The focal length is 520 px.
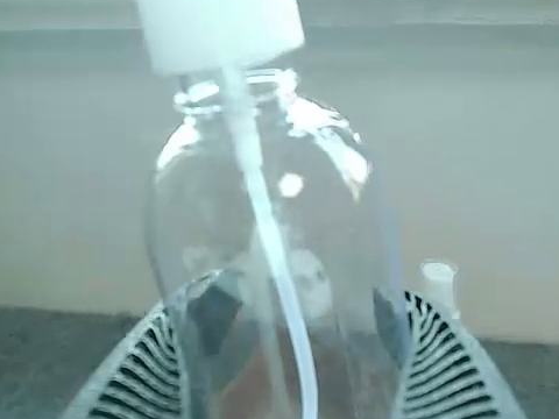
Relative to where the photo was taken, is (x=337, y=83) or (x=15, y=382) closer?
(x=337, y=83)

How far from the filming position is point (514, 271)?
37.3 cm

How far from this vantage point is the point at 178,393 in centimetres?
12.5

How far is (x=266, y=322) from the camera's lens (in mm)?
124

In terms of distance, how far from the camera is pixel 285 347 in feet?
0.409

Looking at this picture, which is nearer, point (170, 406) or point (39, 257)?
point (170, 406)

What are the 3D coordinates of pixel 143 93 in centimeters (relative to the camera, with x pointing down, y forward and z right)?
(-8.1, 37.5, -9.4)

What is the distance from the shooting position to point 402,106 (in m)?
0.339

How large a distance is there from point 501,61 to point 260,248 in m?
0.258

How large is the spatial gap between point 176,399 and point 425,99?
0.268 m

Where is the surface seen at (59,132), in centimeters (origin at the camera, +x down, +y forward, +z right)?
(-5.7, 40.2, -16.1)

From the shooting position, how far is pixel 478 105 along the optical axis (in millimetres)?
328

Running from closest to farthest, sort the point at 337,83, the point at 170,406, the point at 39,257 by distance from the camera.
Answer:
the point at 170,406
the point at 337,83
the point at 39,257

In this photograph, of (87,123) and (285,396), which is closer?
(285,396)

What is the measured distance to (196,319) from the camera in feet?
0.419

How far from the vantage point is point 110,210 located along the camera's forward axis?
1.389ft

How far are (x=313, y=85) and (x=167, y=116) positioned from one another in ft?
0.357

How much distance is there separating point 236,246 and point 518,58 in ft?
0.865

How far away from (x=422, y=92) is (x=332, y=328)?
24.5 centimetres

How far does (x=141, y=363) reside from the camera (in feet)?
0.409

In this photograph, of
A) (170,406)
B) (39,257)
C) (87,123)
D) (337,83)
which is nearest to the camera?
(170,406)

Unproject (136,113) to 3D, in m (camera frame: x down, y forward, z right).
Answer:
(-0.069, 0.383, -0.101)

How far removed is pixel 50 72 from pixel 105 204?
10.3 centimetres
